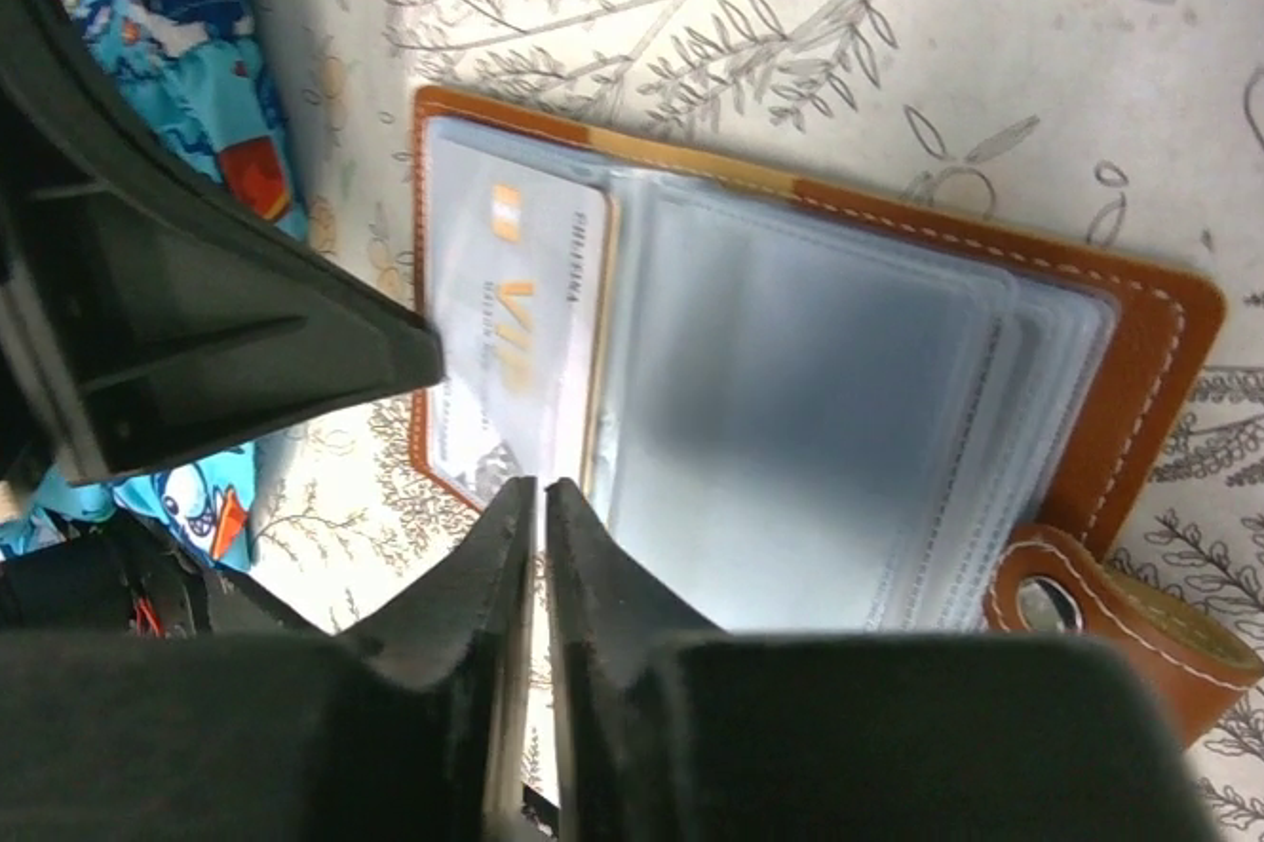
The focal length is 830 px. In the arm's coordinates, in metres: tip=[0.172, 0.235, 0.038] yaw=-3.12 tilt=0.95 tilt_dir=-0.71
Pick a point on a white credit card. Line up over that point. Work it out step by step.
White credit card: at (516, 223)
Going straight down, the gripper lands at: (632, 459)
Gap right in the picture: about -0.032 m
Gap up in the picture: about 0.045 m
Picture right, in the arm's axes = (cos(yaw), sin(yaw)) = (cos(-3.12), sin(-3.12)) = (-1.000, -0.022)
Picture up, in the arm's axes = (-sin(yaw), cos(yaw)) = (0.022, -1.000)
Move = gap right * picture right + gap up * picture up = -0.032 * (-1.000, -0.022) + 0.045 * (0.022, -1.000) = (0.033, -0.044) m
Target = tip + move = (0.172, 0.235) + (0.033, -0.044) = (0.205, 0.191) m
Length of the move = sqrt(0.033^2 + (-0.044)^2) = 0.055 m
Already lined up (within 0.02 m)? 0.055 >= 0.02, so no
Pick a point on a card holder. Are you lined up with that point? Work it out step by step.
Card holder: at (880, 377)
Going straight down, the gripper lands at: (632, 459)
Gap right in the picture: about 0.048 m
Gap up in the picture: about 0.026 m
Picture right, in the arm's axes = (cos(yaw), sin(yaw)) = (cos(-3.12), sin(-3.12)) = (-1.000, -0.022)
Picture up, in the arm's axes = (-sin(yaw), cos(yaw)) = (0.022, -1.000)
Move = gap right * picture right + gap up * picture up = 0.048 * (-1.000, -0.022) + 0.026 * (0.022, -1.000) = (-0.047, -0.027) m
Target = tip + move = (0.172, 0.235) + (-0.047, -0.027) = (0.125, 0.208) m
Length of the move = sqrt((-0.047)^2 + (-0.027)^2) = 0.054 m
Lined up (within 0.02 m)? 0.054 >= 0.02, so no
